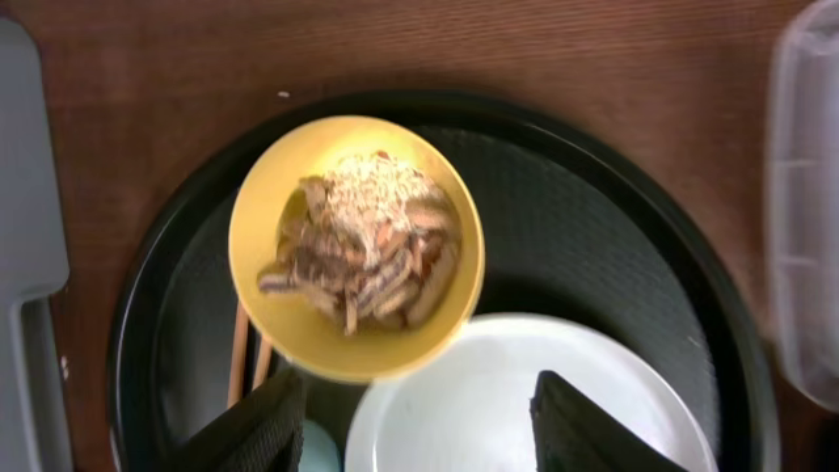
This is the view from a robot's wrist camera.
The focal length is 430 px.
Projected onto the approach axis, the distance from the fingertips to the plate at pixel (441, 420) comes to 105mm.
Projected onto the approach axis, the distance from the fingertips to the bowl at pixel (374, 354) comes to 93mm.
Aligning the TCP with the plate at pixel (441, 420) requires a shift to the right.
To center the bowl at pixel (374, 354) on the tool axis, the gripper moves 21mm to the left and 69mm down.
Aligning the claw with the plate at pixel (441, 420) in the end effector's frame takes 14mm to the right and 125mm down.
